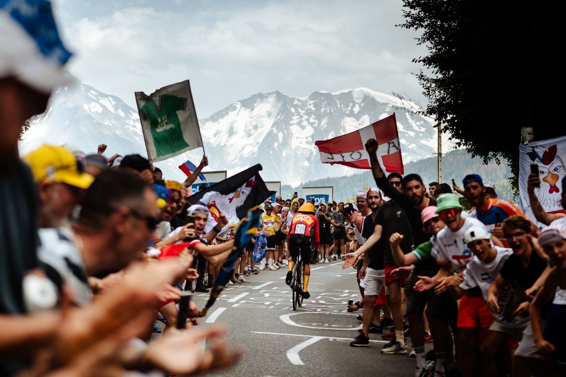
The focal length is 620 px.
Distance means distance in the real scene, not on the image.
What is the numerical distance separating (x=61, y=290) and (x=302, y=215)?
12.0 metres

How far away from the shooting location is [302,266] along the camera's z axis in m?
13.1

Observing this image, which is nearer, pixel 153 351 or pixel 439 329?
pixel 153 351

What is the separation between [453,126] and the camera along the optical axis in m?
22.2

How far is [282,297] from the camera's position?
1406 centimetres

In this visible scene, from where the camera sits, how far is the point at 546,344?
4.70 meters

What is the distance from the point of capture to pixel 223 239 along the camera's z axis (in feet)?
50.4

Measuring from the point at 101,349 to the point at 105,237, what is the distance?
2.20 ft

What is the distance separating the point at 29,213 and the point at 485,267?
16.1 feet

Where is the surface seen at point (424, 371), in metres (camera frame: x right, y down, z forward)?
(1.53, 1.97, 6.67)

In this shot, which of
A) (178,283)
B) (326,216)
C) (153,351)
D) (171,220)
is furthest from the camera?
(326,216)

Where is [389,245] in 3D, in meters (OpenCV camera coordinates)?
(1.45, 0.77, 8.38)

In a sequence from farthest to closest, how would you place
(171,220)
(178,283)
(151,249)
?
(171,220) > (178,283) > (151,249)

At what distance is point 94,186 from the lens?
1900mm

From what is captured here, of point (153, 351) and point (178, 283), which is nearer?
point (153, 351)

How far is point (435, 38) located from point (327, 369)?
16.7 m

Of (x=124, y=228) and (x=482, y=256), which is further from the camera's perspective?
(x=482, y=256)

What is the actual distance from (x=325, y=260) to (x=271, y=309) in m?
15.5

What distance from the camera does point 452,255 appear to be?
6078 mm

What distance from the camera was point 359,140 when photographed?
1207 centimetres

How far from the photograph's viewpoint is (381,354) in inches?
313

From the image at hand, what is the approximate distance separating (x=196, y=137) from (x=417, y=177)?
3544 millimetres

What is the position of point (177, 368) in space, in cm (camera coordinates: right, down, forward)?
(-27, 45, 156)
